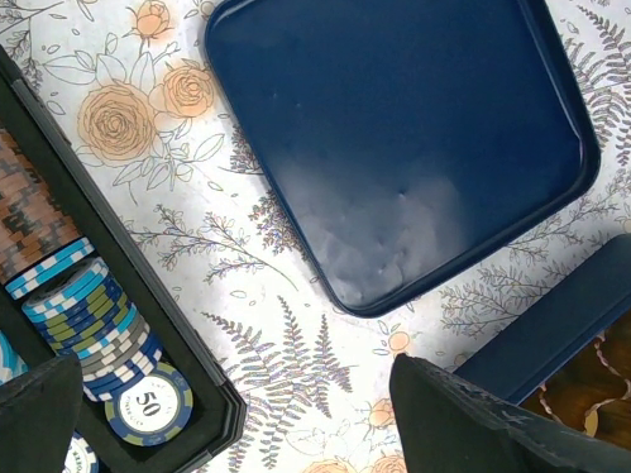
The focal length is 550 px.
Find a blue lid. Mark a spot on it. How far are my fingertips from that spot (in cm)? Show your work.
Where the fingertips would meet: at (238, 370), depth ≈ 14.9 cm
Blue lid: at (406, 100), depth ≈ 30.6 cm
Forward = object depth − fingertip depth = 30.6 − 14.9 = 15.7 cm
Right of the fingertips ≈ 9.2 cm
Down from the fingertips ≈ -13.3 cm
Total distance = √(forward² + right² + down²) = √(15.7² + 9.2² + (-13.3)²) = 22.5 cm
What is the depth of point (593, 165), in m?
0.323
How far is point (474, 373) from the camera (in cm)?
31.3
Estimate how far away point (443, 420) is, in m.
0.112
